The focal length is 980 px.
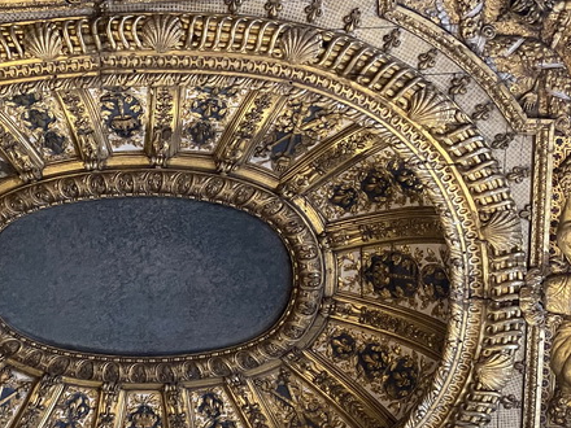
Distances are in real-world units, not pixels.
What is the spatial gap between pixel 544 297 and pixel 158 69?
2791 mm

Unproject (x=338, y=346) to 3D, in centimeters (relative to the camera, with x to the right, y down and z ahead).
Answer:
(38, 97, 720)

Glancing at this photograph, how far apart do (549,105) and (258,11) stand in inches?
70.4

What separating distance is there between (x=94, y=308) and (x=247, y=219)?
129 centimetres

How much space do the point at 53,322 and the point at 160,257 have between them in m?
0.95

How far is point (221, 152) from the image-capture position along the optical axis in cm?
676

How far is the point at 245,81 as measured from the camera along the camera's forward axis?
603 cm

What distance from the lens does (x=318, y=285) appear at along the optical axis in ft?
23.0

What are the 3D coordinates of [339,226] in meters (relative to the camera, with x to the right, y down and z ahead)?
(0.37, 0.09, 6.97)

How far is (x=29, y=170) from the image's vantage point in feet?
21.9

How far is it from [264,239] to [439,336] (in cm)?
137

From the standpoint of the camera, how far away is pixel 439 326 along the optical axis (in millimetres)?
6852

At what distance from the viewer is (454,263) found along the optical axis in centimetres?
639

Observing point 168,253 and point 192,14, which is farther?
point 168,253

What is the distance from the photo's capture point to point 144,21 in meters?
5.69

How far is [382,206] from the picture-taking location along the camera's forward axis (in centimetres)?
682

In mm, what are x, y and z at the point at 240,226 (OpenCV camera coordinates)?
(-320, 89, 6921)

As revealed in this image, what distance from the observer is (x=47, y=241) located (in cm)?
681

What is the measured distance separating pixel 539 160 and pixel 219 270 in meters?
2.25

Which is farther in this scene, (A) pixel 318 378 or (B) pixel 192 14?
(A) pixel 318 378

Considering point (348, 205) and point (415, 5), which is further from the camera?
point (348, 205)
